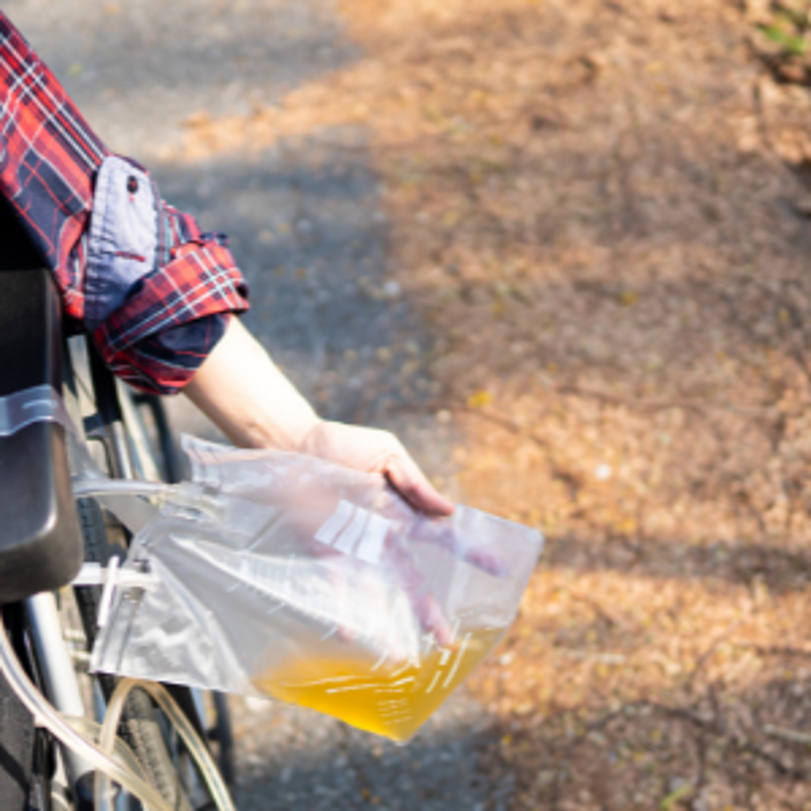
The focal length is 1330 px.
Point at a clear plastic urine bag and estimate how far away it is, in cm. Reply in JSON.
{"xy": [312, 590], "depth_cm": 74.9}
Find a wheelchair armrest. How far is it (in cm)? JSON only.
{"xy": [31, 458], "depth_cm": 61.9}
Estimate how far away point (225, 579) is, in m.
0.727
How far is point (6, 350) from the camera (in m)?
0.676
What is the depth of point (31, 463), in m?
0.617
